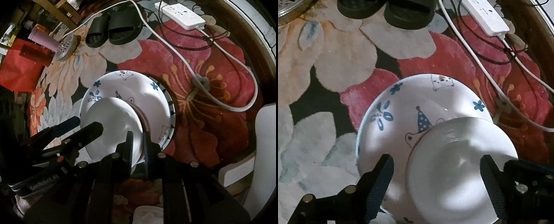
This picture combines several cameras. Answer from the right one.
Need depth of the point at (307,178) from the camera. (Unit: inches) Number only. 7.1
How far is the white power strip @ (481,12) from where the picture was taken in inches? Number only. 12.5
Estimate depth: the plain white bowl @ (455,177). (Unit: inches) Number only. 5.2
